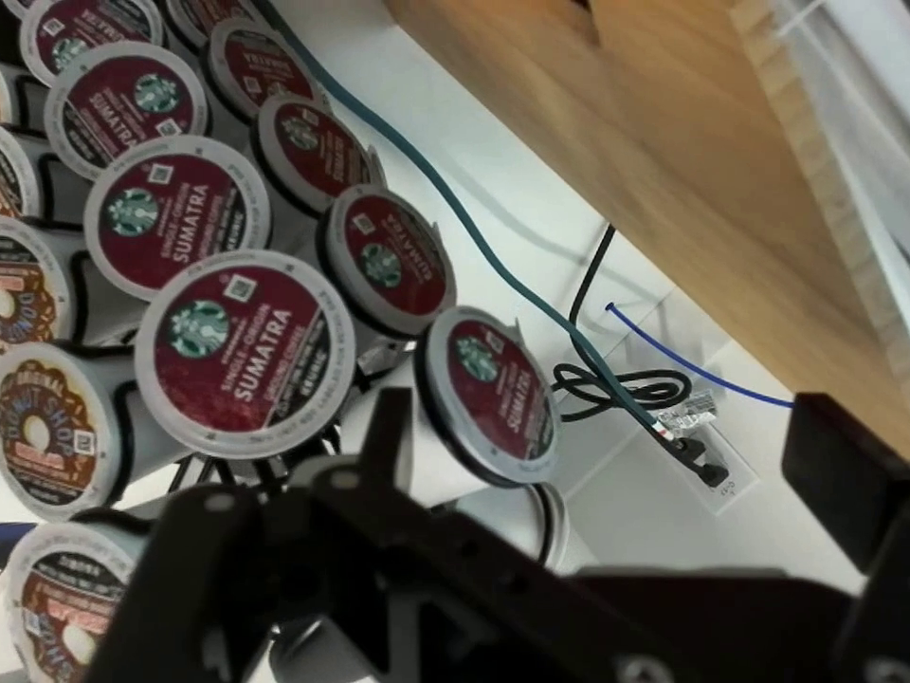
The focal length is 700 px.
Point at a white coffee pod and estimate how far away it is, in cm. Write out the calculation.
Pixel: (126, 98)
Endpoints: (47, 133), (194, 72)
Apparent size = √((194 − 47)² + (133 − 72)²) = 159 px
Actual size ≈ 4.8 cm
Depth = focal length × actual size / apparent size = 700 × 4.8 / 159 = 21.1 cm
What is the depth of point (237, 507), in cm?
10.6
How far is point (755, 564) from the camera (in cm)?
79.3
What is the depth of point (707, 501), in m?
0.83
